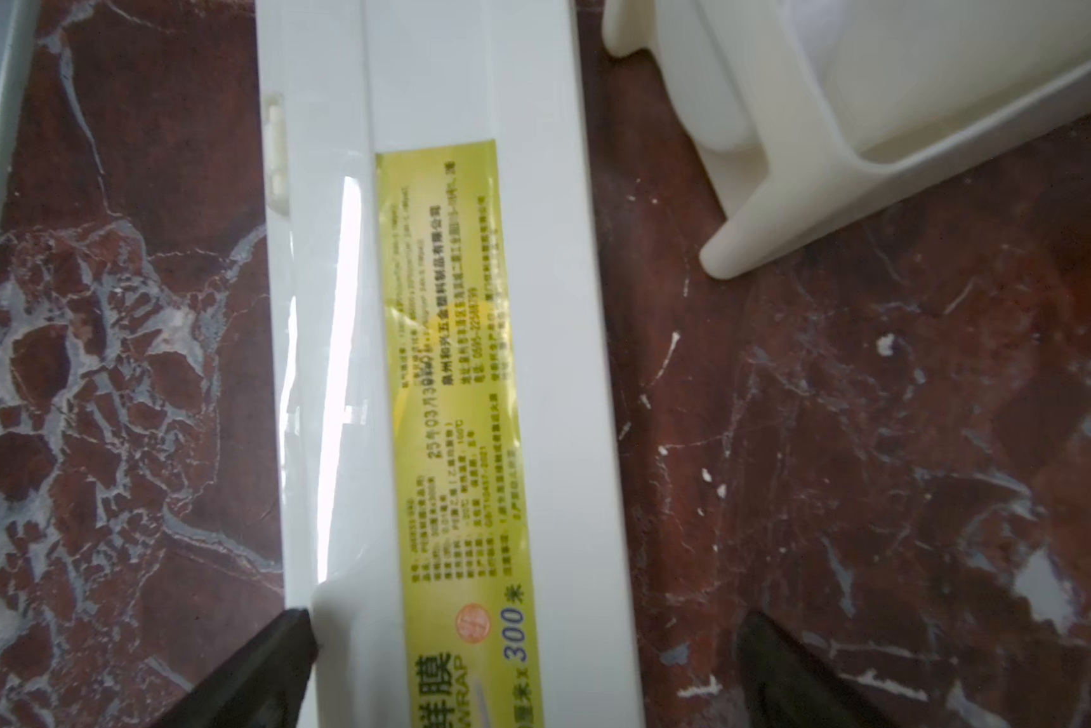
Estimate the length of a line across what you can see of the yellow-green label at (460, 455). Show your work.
True size ~ 2.9 cm
Edges: (396, 460), (520, 451)
Size in pixels = sqrt((520 - 396)**2 + (460 - 451)**2) = 124 px
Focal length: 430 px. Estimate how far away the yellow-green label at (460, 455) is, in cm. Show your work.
Depth = focal length * true size / size in pixels = 430 * 2.9 / 124 = 10.1 cm
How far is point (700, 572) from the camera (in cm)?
12.7
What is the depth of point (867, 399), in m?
0.128
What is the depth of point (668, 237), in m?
0.134
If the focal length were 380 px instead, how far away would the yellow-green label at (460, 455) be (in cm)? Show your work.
Depth = focal length * true size / size in pixels = 380 * 2.9 / 124 = 8.9 cm
